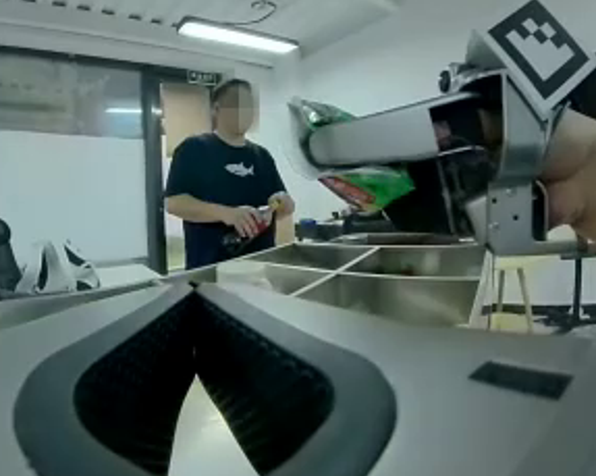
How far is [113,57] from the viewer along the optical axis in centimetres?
238.5

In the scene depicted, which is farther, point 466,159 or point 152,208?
point 152,208

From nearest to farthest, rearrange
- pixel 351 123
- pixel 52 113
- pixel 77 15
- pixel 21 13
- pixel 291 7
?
pixel 351 123 → pixel 21 13 → pixel 77 15 → pixel 52 113 → pixel 291 7

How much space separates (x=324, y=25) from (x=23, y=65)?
3395 millimetres

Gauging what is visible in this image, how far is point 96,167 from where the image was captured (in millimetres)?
2564

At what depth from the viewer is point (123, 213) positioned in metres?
2.825

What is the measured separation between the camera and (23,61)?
1.843 m

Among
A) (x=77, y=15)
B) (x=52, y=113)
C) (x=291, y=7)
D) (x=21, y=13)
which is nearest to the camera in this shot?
(x=21, y=13)

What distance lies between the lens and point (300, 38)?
135.29 inches

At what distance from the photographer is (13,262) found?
1.483 meters

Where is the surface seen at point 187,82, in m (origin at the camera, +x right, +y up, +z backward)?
(-1.208, 1.745, -3.105)

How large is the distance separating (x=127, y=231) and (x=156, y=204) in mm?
407

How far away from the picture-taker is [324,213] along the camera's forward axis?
4045mm

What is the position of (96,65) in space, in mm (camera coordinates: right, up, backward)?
(-2005, 1669, -2380)

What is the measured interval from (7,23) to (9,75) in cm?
50.6

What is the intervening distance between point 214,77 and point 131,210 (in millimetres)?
1916

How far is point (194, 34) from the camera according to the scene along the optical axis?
6.393ft

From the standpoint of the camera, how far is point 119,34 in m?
2.164

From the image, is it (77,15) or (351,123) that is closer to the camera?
(351,123)

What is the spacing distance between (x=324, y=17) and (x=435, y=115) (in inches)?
144.26

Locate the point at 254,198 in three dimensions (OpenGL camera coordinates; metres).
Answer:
(-0.184, 0.166, -1.368)

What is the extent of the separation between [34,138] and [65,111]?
41.3 cm

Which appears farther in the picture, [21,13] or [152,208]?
[152,208]
